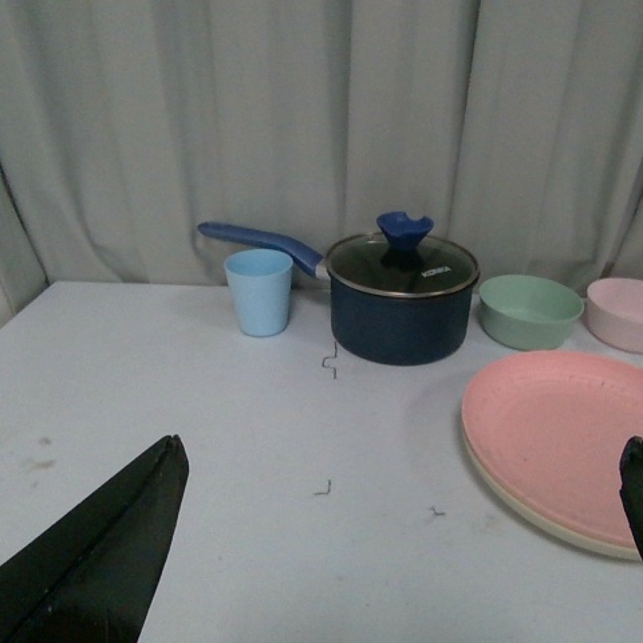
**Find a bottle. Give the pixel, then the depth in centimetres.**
No bottle visible

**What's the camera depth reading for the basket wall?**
Not in view

